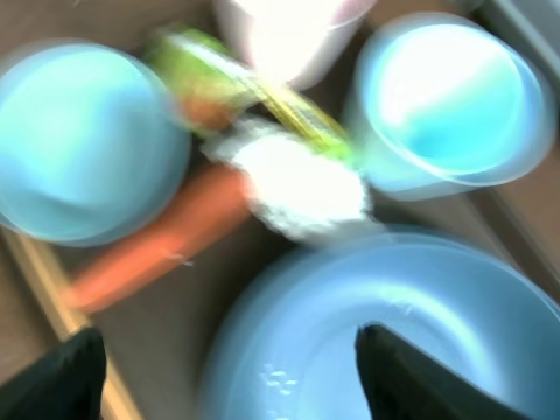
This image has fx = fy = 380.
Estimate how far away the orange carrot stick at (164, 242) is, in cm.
24.5
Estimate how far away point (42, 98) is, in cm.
25.1
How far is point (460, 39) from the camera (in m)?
0.188
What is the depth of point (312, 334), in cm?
22.6
